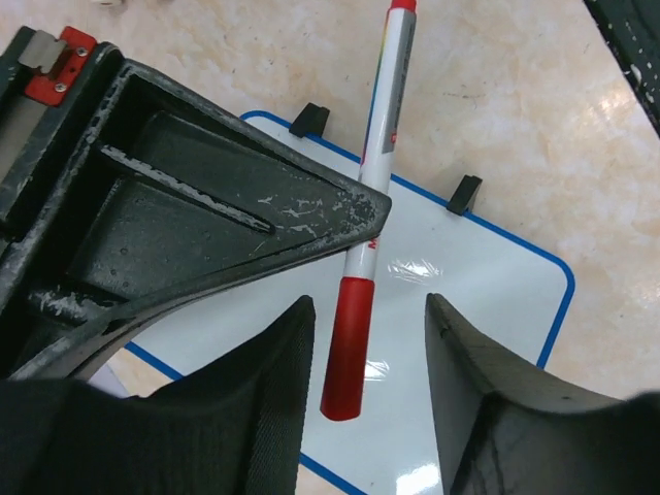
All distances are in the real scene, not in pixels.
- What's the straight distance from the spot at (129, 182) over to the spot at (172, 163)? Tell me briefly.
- Close to 12 millimeters.
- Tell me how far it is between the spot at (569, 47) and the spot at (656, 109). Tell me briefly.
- I get 72 millimeters.
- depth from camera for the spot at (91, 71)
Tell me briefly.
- I'd say 108 millimeters.
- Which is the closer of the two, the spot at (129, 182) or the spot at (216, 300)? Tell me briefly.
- The spot at (129, 182) is in front.
